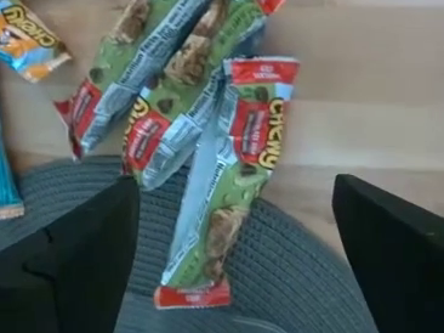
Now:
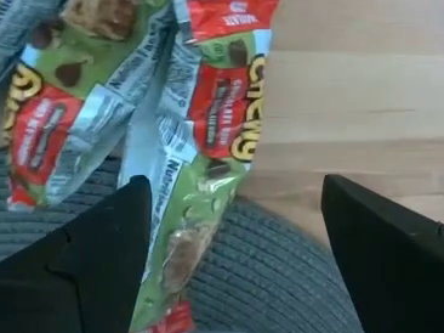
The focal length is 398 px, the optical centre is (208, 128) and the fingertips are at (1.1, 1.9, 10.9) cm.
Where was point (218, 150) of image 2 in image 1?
[249, 157]
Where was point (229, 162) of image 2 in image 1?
[257, 167]
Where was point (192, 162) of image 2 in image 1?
[233, 165]
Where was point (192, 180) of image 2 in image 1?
[231, 176]
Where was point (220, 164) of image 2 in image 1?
[250, 167]
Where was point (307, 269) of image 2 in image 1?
[323, 272]
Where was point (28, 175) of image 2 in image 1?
[133, 163]
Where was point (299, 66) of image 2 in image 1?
[313, 110]
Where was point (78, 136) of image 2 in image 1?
[165, 144]
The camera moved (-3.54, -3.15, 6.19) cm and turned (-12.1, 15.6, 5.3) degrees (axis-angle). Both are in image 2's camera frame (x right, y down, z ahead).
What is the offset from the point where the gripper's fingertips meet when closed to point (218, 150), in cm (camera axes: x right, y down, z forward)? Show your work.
Match in image 1: (249, 157)
Lens distortion: small
With the camera's turn undone = (249, 157) rotated by (12.1, -15.6, -5.3) degrees = (138, 73)
Shift in x = 138 − 218 = -80 px
Pixels from centre = 138 − 208 = -70 px
Depth = (focal length × move right − pixels from centre × move ahead) / shift = (398 × (-3.54) − (-70) × 6.19) / (-80) = (-1408.92 − (-433.3)) / (-80) = -975.62 / (-80) = 12.2 cm
Right of the camera = (x − centre x) × depth / focal length = (218 − 208) × 12.2 / 398 = 0.3 cm
Down from the camera = (y − centre y) × depth / focal length = (150 − 128) × 12.2 / 398 = 0.7 cm
Offset = (right, down, depth) − fingertips = (0.3, 0.7, 12.2) − (1.1, 1.9, 10.9) = (-0.8, -1.2, 1.3) cm
Between the fingers? no
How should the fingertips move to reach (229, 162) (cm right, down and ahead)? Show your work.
Match in image 1: (257, 167)
Lens distortion: small
With the camera's turn undone = (257, 167) rotated by (12.1, -15.6, -5.3) degrees = (147, 83)
Shift in x = 147 − 229 = -82 px
Pixels from centre = 147 − 208 = -61 px
Depth = (focal length × move right − pixels from centre × move ahead) / shift = (398 × (-3.54) − (-61) × 6.19) / (-82) = (-1408.92 − (-377.59)) / (-82) = -1031.33 / (-82) = 12.6 cm
Right of the camera = (x − centre x) × depth / focal length = (229 − 208) × 12.6 / 398 = 0.7 cm
Down from the camera = (y − centre y) × depth / focal length = (162 − 128) × 12.6 / 398 = 1.1 cm
Offset = (right, down, depth) − fingertips = (0.7, 1.1, 12.6) − (1.1, 1.9, 10.9) = (-0.4, -0.8, 1.7) cm
Between the fingers? no
